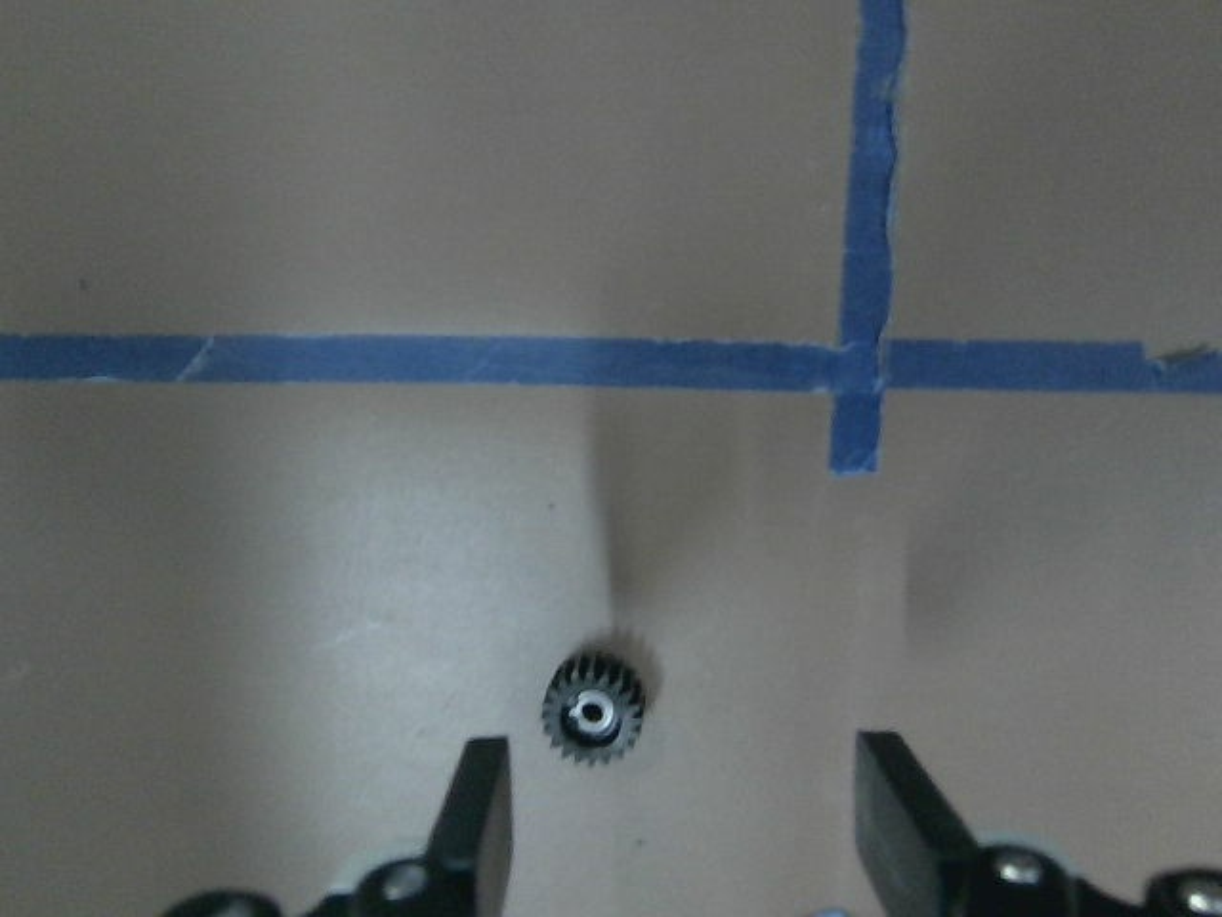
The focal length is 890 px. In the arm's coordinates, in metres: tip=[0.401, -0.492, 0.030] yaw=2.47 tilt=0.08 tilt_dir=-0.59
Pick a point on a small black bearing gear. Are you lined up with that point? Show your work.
Small black bearing gear: at (596, 696)
Going straight down, the gripper lands at: (682, 700)
Gap right in the image ~ -0.018 m
Gap up in the image ~ 0.003 m
Image right, in the arm's axes = (cos(yaw), sin(yaw)) = (cos(2.47), sin(2.47)) = (-0.783, 0.622)
Image up, in the arm's axes = (-sin(yaw), cos(yaw)) = (-0.622, -0.783)
Move = gap right * image right + gap up * image up = -0.018 * (-0.783, 0.622) + 0.003 * (-0.622, -0.783) = (0.012, -0.014) m
New position = tip + move = (0.401, -0.492) + (0.012, -0.014) = (0.413, -0.506) m
Length of the move = sqrt(0.012**2 + (-0.014)**2) = 0.018 m
Lined up (within 0.02 m)? 0.018 < 0.02, so yes
